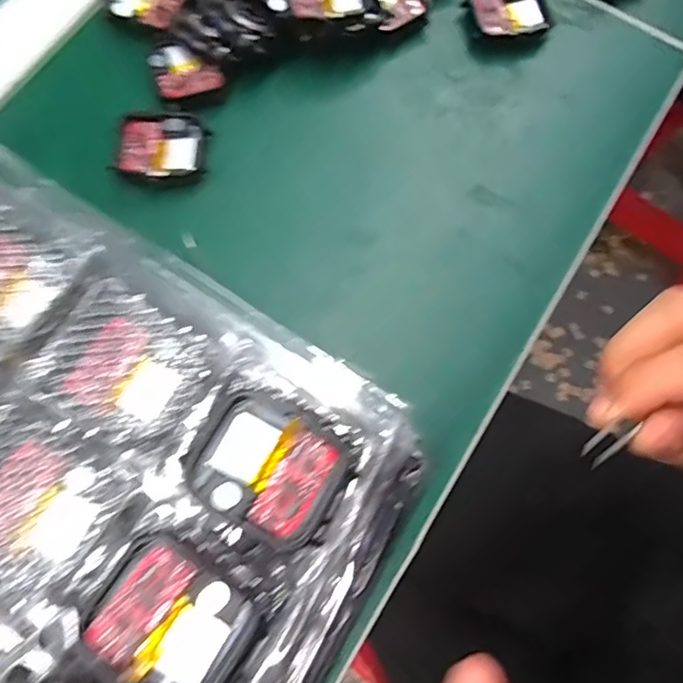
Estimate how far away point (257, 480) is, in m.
0.166
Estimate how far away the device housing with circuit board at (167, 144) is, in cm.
28.1
